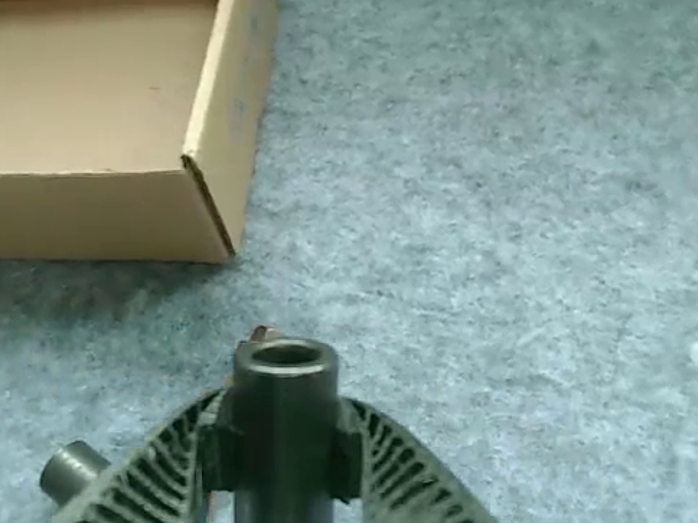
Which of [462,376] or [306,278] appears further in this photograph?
[306,278]

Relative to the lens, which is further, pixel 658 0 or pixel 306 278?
pixel 658 0

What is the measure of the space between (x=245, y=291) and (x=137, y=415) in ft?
0.176

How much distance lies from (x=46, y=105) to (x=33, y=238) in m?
0.081

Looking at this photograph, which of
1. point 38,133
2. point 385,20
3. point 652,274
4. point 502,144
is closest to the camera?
point 652,274

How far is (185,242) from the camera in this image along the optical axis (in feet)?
0.708

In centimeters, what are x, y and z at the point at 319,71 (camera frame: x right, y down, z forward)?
(-1.3, -8.0, 27.6)

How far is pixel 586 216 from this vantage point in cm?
22.8

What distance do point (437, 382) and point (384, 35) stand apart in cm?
15.9

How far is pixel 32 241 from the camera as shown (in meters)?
0.225

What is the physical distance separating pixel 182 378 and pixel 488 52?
0.178m

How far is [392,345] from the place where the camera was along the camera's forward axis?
0.682 ft

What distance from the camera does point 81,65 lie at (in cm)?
28.6

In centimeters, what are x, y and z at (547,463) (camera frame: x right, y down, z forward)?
(5.6, 5.7, 18.6)

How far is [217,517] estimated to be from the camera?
0.183 m

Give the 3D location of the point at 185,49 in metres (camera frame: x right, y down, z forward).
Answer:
(-0.072, -0.093, 0.287)

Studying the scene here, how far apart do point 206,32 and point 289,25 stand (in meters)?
0.037

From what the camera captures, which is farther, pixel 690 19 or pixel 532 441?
pixel 690 19

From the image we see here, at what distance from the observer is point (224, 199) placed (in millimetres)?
208

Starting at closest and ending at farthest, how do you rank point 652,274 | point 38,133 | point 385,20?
point 652,274 < point 38,133 < point 385,20

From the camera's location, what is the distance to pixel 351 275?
22.3 cm

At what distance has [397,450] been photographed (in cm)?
10.5

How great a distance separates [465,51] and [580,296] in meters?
0.119
